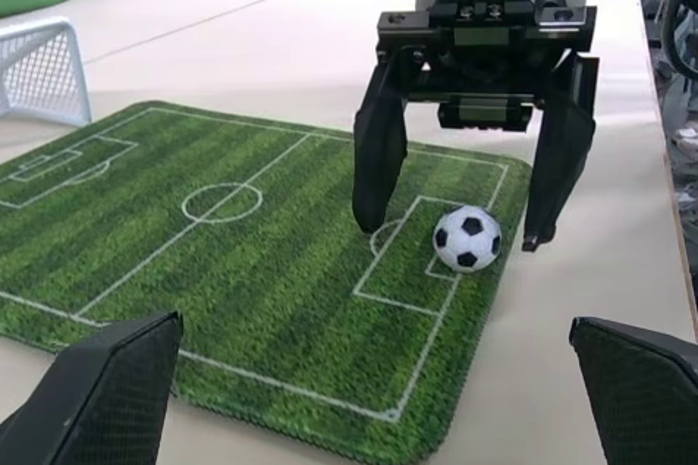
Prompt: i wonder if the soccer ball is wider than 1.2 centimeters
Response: Yes.

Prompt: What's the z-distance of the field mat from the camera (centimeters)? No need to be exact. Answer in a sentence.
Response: In camera coordinates, the field mat has a depth of 20 centimeters.

